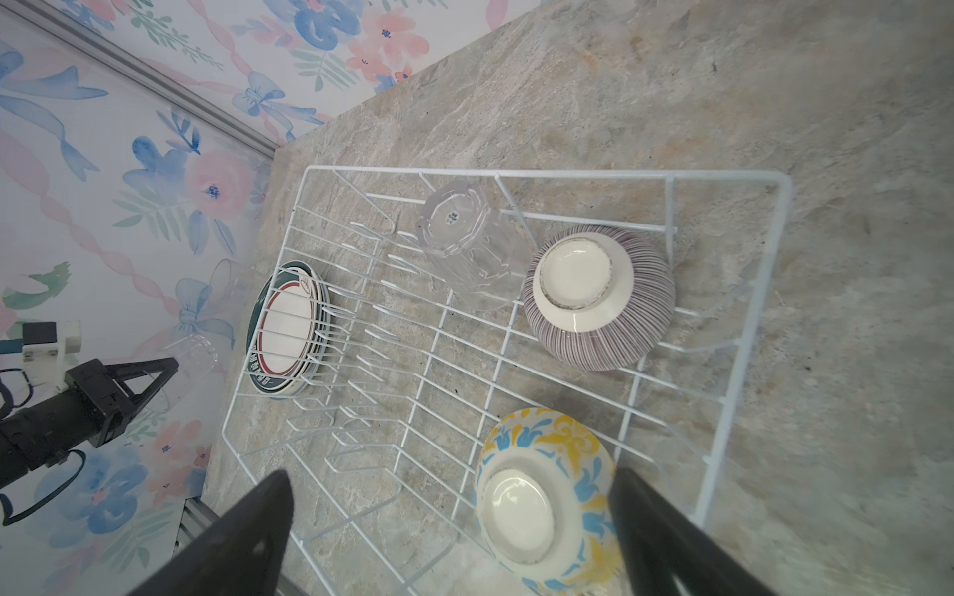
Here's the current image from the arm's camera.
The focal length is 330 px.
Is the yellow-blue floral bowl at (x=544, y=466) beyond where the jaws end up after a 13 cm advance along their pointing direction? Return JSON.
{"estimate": false}
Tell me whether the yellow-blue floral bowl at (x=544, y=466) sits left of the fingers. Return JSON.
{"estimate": false}
